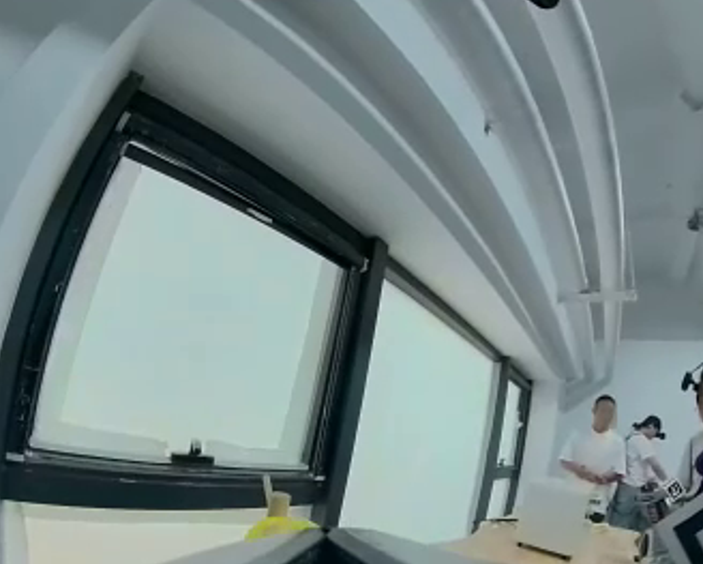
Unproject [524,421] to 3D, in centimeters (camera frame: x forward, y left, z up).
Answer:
(286.1, -178.2, -131.6)

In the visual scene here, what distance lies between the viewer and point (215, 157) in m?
0.817

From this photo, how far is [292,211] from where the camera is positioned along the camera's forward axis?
97.1cm

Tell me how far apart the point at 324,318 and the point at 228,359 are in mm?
386

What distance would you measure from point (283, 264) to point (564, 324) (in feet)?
6.922

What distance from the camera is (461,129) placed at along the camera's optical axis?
3.321 ft

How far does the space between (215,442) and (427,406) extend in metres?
1.110

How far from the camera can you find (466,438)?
1882mm

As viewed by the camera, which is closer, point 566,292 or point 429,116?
point 429,116

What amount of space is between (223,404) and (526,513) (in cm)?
125.8

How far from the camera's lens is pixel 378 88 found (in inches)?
36.92

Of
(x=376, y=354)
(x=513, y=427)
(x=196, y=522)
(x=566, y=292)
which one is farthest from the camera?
(x=513, y=427)

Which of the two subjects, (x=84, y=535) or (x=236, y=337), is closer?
(x=84, y=535)

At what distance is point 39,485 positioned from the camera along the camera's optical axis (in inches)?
14.79

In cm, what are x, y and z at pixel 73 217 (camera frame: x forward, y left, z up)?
(54.1, 55.1, 16.4)

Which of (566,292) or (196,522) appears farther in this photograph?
(566,292)

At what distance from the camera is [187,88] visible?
0.709m

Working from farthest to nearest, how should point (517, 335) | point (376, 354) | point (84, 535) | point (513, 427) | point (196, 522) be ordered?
1. point (513, 427)
2. point (517, 335)
3. point (376, 354)
4. point (196, 522)
5. point (84, 535)

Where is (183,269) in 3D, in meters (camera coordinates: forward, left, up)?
(0.785, 0.430, 0.048)

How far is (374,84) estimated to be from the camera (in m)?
0.924

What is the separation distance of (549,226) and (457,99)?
69.1 centimetres

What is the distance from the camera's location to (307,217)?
1009 mm

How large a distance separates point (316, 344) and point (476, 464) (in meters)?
1.772
